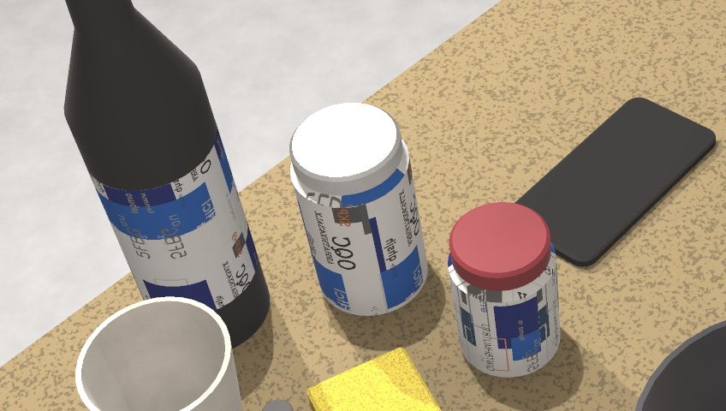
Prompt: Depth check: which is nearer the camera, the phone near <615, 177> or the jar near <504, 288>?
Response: The jar

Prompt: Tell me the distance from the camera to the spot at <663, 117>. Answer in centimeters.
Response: 87 cm

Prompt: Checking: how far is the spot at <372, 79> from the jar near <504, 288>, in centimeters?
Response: 133 cm

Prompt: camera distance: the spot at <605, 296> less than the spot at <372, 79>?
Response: Yes

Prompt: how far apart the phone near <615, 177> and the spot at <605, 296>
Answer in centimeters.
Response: 9 cm

